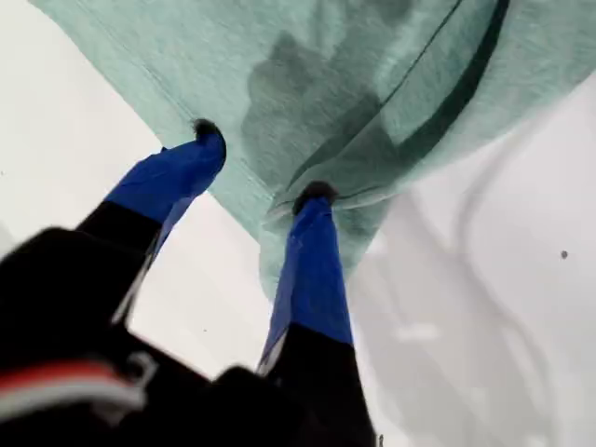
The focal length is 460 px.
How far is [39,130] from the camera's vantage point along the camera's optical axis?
25.5 centimetres

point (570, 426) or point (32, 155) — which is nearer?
point (570, 426)

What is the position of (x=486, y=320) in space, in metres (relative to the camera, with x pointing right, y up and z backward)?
(0.076, -0.039, -0.184)

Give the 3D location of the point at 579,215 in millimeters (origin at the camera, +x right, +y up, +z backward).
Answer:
(94, 3, -153)

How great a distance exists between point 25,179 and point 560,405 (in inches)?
11.76

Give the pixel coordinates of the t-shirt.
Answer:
(372,75)

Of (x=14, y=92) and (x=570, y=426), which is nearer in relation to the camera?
(x=570, y=426)

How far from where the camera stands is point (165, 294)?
0.266 m

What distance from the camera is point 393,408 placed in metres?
0.223

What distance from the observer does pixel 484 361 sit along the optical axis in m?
0.191

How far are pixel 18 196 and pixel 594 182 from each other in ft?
0.995

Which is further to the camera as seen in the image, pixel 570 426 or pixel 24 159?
pixel 24 159

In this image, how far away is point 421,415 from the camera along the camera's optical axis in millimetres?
218

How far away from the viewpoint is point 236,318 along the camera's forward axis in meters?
0.246

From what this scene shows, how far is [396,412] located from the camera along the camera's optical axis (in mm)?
223

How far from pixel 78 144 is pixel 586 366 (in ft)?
0.830

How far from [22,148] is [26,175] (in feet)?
0.057

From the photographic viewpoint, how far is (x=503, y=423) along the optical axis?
0.649 ft
